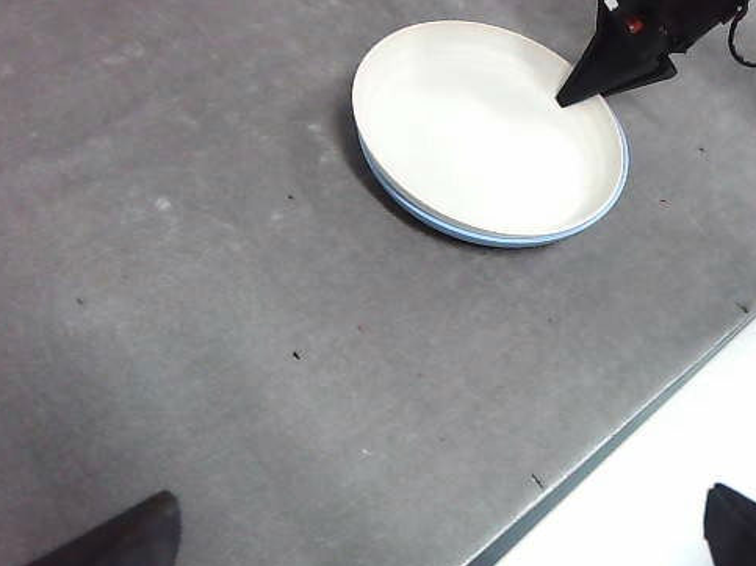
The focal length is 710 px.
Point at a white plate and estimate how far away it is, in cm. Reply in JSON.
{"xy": [462, 124], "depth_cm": 53.0}
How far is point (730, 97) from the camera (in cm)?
64.2
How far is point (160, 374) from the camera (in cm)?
39.2
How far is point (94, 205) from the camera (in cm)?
43.8
